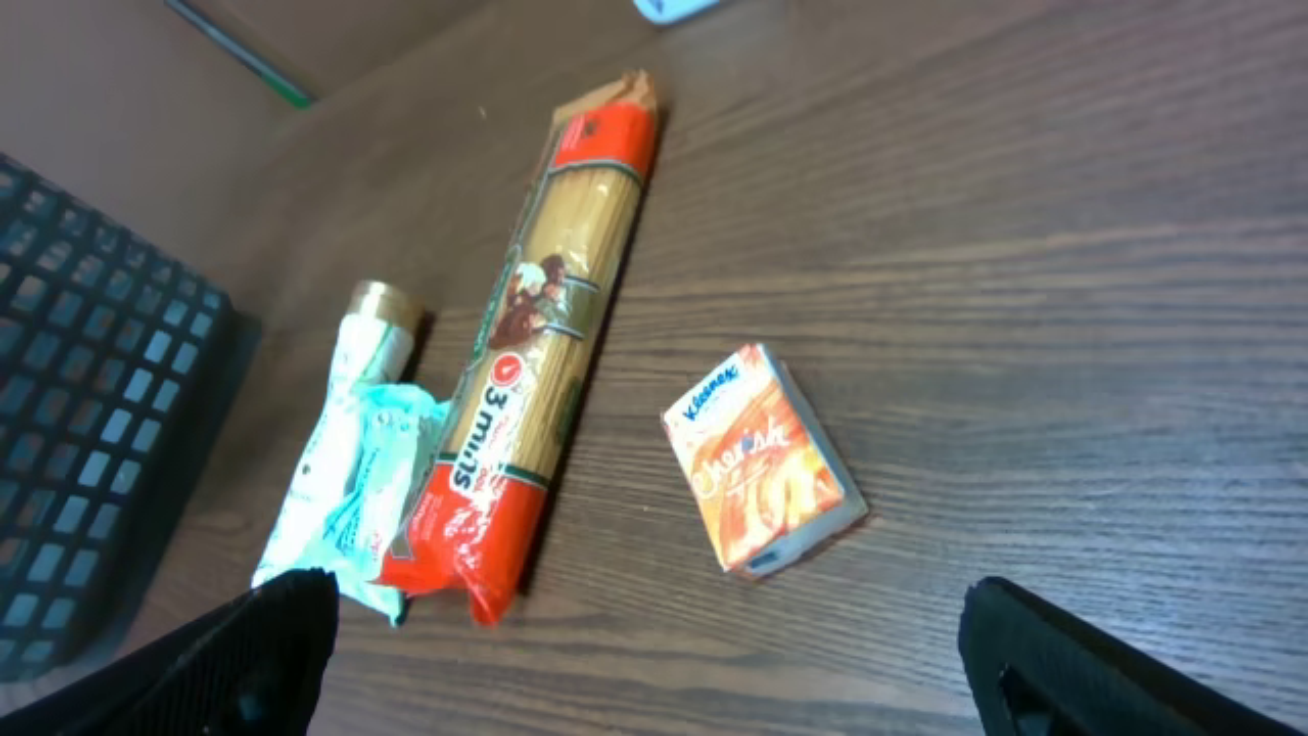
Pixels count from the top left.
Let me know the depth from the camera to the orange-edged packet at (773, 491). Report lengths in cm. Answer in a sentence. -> The orange-edged packet at (773, 491) appears at a camera distance of 23.2 centimetres.
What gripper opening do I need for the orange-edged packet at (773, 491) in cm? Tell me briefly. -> In reality, the orange-edged packet at (773, 491) is 5.3 centimetres wide.
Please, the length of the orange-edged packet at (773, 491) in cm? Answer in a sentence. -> The maximum extent of the orange-edged packet at (773, 491) is roughly 7.6 centimetres.
